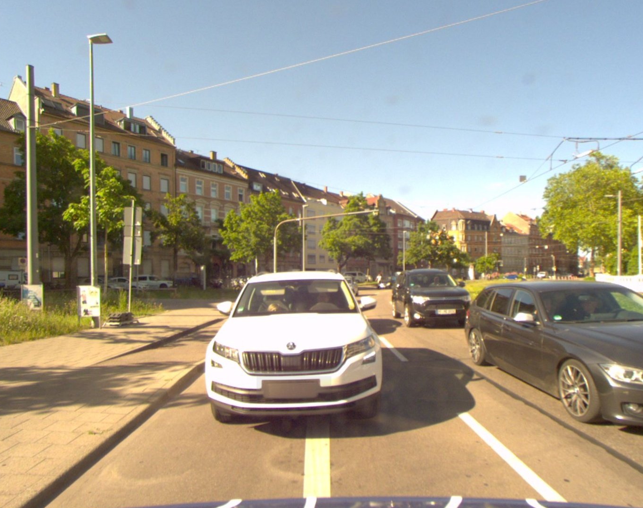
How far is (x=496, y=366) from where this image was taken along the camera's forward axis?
6.11 meters

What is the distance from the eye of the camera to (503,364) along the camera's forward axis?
5.97 m

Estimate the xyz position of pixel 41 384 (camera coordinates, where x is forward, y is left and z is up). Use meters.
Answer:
(6.37, 4.31, -2.02)

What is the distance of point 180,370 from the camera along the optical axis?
760cm

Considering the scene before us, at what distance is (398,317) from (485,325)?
801 cm

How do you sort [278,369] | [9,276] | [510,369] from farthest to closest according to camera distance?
1. [9,276]
2. [510,369]
3. [278,369]

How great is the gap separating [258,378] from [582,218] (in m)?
62.6

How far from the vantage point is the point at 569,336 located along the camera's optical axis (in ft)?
15.8

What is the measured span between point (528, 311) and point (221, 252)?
56951 mm

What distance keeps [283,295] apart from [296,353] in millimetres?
1606

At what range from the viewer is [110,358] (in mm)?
8531

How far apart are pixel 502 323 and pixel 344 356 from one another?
318 centimetres

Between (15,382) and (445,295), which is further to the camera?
(445,295)

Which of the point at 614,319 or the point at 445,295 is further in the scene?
the point at 445,295

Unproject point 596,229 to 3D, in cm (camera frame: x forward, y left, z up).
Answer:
(5854, -3686, 303)

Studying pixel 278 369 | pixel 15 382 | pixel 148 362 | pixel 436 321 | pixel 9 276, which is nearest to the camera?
pixel 278 369

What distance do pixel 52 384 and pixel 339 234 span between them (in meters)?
52.7

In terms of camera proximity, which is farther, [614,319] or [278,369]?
[614,319]

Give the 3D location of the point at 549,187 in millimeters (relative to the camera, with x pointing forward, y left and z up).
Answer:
(60292, -31258, 8953)

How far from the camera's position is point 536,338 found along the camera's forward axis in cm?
519

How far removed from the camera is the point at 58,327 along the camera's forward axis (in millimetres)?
11256

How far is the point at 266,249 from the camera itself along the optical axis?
149 feet

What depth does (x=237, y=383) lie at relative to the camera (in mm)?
3904
